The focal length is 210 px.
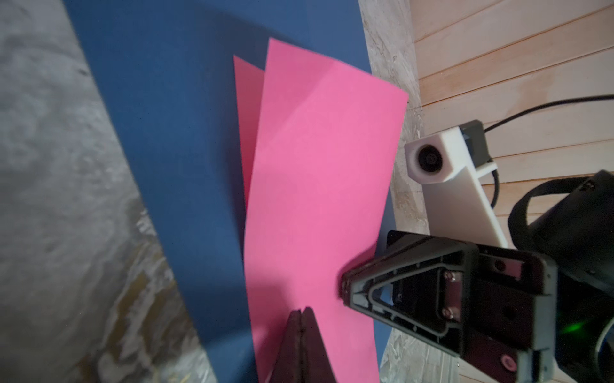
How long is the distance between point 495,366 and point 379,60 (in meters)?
0.249

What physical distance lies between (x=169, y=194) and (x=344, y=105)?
2.93 inches

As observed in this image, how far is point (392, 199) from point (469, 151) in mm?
93

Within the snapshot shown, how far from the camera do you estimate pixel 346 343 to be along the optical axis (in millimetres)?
134

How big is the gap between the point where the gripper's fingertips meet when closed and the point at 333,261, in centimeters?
3.3

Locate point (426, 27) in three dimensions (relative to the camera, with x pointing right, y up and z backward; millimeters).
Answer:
(253, 319, -438)

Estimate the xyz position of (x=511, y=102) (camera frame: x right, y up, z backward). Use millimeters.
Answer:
(392, 161, -402)

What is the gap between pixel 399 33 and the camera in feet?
1.008

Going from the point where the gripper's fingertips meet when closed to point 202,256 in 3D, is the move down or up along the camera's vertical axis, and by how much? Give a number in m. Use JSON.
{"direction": "up", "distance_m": 0.032}

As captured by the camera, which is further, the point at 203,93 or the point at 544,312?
the point at 544,312

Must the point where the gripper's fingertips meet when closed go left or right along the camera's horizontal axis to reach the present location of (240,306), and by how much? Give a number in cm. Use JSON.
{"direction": "left", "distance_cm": 2.3}

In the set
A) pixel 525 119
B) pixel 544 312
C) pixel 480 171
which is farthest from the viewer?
pixel 525 119

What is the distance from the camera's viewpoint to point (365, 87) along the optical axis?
0.099 metres

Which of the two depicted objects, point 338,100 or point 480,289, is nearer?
point 338,100

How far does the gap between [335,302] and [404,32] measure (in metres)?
0.394

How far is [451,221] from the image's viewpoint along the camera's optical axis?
15.6cm

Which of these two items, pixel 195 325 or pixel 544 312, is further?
pixel 544 312

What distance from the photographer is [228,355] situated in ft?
0.244

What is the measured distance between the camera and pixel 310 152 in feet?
0.294

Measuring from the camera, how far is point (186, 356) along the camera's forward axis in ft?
0.211

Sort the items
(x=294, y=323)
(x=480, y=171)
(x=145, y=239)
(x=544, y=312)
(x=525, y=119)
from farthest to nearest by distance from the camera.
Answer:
(x=525, y=119), (x=480, y=171), (x=544, y=312), (x=294, y=323), (x=145, y=239)

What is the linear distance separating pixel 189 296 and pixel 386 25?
32.3 centimetres

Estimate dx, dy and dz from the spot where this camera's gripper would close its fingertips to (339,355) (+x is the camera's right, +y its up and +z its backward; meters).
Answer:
(0.021, -0.040, -0.032)

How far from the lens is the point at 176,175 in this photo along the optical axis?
0.065m

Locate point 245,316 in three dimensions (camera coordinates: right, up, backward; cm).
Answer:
(-2.2, -4.3, -8.1)

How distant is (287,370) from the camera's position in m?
0.062

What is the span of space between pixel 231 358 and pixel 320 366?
3.3cm
